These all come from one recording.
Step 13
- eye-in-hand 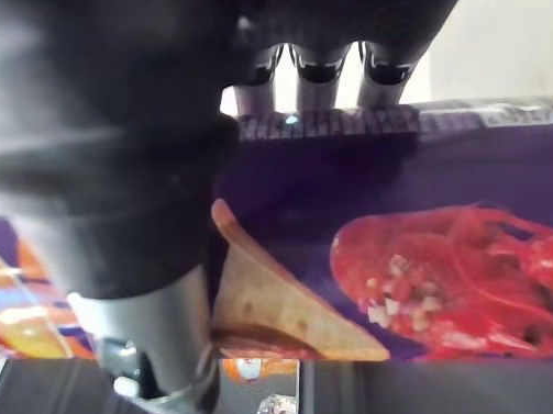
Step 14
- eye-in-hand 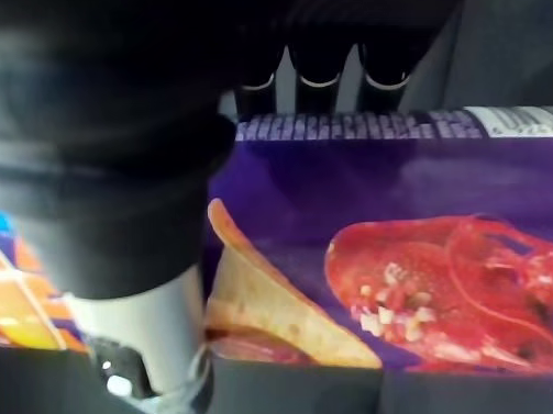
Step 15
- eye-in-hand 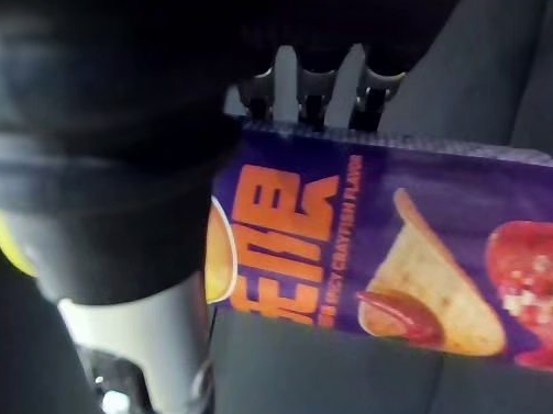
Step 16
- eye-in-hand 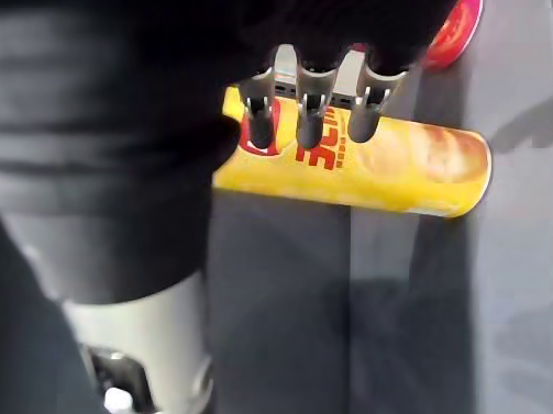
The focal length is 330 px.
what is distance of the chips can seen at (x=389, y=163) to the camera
8.7in

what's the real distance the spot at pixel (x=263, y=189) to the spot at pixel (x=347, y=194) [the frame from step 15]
0.9in

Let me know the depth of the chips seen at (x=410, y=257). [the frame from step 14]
3.1in

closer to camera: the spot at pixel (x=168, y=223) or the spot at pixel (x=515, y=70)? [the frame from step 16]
the spot at pixel (x=168, y=223)

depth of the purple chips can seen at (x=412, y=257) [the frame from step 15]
3.5in

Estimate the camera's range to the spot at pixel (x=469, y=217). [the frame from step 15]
3.3in

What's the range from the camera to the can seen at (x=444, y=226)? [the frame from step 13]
3.2in

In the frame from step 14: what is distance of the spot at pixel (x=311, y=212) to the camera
3.1in

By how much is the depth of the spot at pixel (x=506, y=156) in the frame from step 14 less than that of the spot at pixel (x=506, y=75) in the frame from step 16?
5.8in

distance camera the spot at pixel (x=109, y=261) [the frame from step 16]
2.3in

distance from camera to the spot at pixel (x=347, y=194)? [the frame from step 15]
3.5in

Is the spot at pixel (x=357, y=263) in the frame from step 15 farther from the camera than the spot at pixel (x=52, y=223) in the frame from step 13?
yes

